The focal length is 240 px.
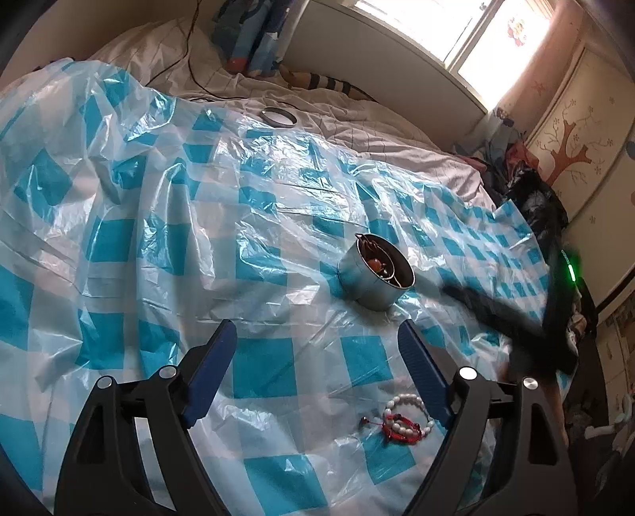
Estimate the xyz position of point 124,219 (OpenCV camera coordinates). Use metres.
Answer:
(-0.215, -0.044, 0.211)

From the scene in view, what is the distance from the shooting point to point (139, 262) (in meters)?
0.180

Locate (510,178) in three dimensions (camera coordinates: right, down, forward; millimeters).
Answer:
(1091, -450, 990)

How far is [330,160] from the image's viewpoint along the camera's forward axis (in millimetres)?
518

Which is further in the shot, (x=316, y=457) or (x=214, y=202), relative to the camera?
(x=214, y=202)

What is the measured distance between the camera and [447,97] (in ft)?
3.046

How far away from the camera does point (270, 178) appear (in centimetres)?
39.0

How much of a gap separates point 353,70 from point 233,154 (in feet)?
2.661

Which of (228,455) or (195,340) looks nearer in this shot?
(228,455)

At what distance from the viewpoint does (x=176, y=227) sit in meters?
0.224

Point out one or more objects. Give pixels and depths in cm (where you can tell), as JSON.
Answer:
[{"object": "bright window", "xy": [488, 43]}, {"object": "tree mural", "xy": [572, 155]}, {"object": "blue-checked plastic cover", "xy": [118, 222], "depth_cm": 20.7}, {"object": "bed", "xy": [357, 131], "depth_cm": 69.1}]

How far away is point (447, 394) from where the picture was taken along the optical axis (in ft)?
0.211

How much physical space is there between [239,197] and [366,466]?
342 mm

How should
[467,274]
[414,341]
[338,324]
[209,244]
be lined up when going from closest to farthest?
[414,341] → [209,244] → [338,324] → [467,274]

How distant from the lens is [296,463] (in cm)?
14.7

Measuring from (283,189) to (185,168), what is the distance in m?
0.161

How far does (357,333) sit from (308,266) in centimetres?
9.8

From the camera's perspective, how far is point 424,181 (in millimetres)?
640
